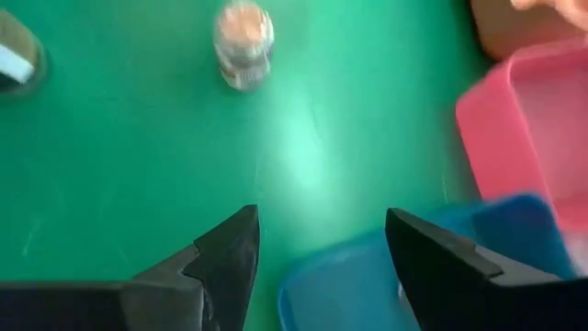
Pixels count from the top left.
1. What's the camera depth reading for the blue tray at column 386, row 275, in inches? A rough figure will do. Don't use digits.
nine inches
2. The spot at pixel column 100, row 256 is how far from the blue tray at column 386, row 275, in inches? A rough figure will do. Don't use digits.
eight inches
3. Does the spot at pixel column 82, row 263 lie farther from the camera than the spot at pixel column 559, row 128? Write 1 for yes and 0 for no.
0
4. Give me the direct distance from the spot at pixel column 56, row 89 to the spot at pixel column 559, row 128. In inches, please. A rough figure will do. Don't use digits.
seventeen inches
5. What is the depth value of the spot at pixel column 56, row 89, in inches? A rough figure will do. Don't use digits.
nine inches
